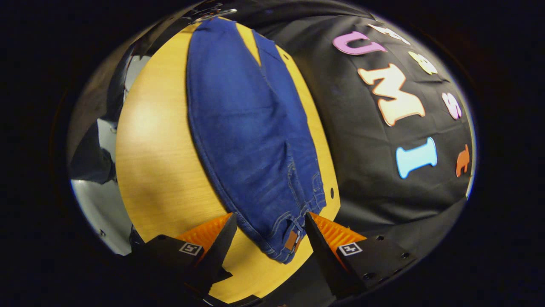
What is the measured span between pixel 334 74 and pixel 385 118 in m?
0.367

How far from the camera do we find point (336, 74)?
21.32 inches

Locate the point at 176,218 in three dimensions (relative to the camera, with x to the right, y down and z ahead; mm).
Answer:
(-102, 74, 102)

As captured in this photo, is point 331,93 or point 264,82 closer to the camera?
point 264,82

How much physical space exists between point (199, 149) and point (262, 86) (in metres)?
0.231

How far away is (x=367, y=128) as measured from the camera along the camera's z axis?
52.2cm

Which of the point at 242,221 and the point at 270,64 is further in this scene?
the point at 270,64

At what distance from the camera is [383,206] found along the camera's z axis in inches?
20.41

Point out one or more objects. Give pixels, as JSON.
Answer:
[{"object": "jeans", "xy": [251, 140]}, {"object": "wooden table", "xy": [157, 170]}]

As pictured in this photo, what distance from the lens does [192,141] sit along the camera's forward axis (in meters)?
0.140

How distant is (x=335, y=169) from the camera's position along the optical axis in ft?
2.138

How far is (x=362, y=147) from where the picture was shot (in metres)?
0.553

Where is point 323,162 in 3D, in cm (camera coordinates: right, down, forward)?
(20.8, 2.4, 53.8)

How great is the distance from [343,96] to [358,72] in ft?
0.646

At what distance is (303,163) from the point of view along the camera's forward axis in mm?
344

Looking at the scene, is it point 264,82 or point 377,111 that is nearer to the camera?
point 264,82

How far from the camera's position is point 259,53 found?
12.62 inches

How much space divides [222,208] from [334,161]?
627 mm
